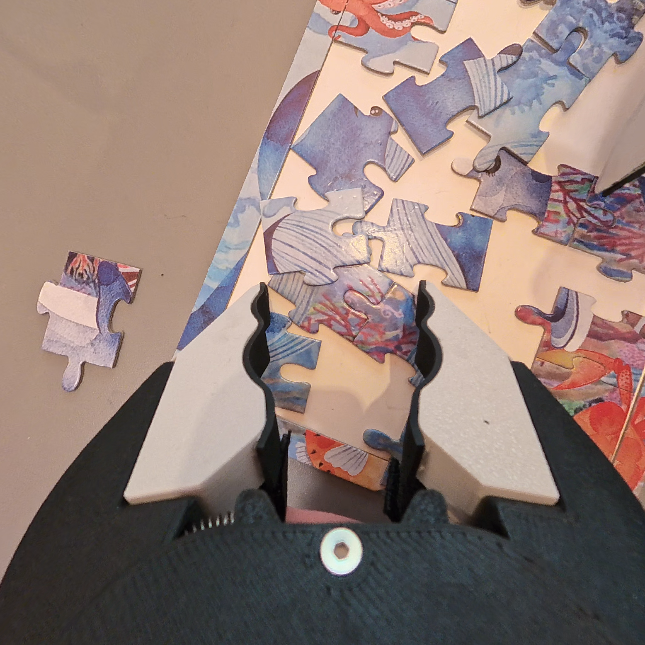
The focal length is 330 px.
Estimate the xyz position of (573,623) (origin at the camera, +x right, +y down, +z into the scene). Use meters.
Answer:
(0.032, 0.038, 0.041)

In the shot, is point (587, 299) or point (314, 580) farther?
point (587, 299)

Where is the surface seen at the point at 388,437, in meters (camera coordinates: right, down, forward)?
(0.031, 0.053, 0.151)

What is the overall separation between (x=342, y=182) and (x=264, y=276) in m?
0.057

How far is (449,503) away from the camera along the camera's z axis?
0.065m

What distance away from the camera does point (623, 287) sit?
146 millimetres

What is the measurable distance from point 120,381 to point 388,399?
0.403 ft

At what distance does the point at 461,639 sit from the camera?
0.040 meters

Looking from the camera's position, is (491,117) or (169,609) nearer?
(169,609)

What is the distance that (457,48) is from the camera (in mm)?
152

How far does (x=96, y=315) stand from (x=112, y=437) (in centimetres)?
10.7

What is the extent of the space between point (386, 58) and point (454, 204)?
76mm

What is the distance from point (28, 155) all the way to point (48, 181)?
0.051 feet

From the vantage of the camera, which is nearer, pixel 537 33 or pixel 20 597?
pixel 20 597

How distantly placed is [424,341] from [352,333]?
0.182 ft

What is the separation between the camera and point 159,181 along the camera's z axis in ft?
0.525

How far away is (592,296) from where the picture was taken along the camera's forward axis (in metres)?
0.147

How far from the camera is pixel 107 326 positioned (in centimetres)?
16.0

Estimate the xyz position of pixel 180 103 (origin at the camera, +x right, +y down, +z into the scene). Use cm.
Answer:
(-6.5, -10.2, 16.0)

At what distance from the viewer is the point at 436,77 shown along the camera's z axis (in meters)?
0.153

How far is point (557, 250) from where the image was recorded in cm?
14.8
